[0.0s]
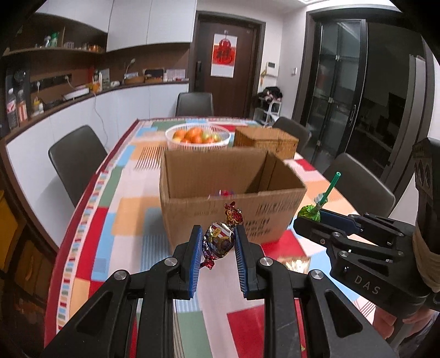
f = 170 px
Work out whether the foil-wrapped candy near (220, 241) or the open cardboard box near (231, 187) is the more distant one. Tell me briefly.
the open cardboard box
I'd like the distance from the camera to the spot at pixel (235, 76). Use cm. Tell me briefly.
Approximately 209.0 centimetres.
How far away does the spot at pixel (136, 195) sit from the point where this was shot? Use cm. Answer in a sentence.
That's 42.3 centimetres.
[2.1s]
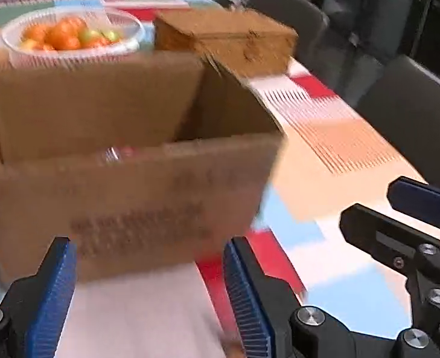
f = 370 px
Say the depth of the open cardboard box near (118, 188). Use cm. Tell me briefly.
24.1 centimetres, roughly.
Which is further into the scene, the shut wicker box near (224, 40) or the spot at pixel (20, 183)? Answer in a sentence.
The more distant is the shut wicker box near (224, 40).
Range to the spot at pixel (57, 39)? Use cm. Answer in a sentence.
The camera is 53.1 centimetres from the spot at pixel (57, 39).
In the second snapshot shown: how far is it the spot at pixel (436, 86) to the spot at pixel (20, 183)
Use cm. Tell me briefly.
73.5 centimetres or so.
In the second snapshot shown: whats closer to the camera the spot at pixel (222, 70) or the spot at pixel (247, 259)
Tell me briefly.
The spot at pixel (247, 259), I think.
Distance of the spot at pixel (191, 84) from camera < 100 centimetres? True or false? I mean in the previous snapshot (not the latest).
False.
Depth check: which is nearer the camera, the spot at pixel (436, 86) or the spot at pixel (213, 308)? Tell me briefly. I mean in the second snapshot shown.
The spot at pixel (213, 308), I think.
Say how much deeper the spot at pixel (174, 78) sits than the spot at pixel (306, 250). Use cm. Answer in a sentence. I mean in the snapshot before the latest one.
I'd say 142.2 centimetres.
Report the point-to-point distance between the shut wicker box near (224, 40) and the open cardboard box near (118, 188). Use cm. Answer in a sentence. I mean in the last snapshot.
I get 44.6 centimetres.
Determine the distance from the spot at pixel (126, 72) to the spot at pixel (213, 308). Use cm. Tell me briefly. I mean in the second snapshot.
About 23.6 centimetres, straight-line.
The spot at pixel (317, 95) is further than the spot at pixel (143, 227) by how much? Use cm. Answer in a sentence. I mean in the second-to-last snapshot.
The gap is 111.8 centimetres.
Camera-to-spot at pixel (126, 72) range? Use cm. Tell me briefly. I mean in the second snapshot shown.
Looks like 33.8 centimetres.
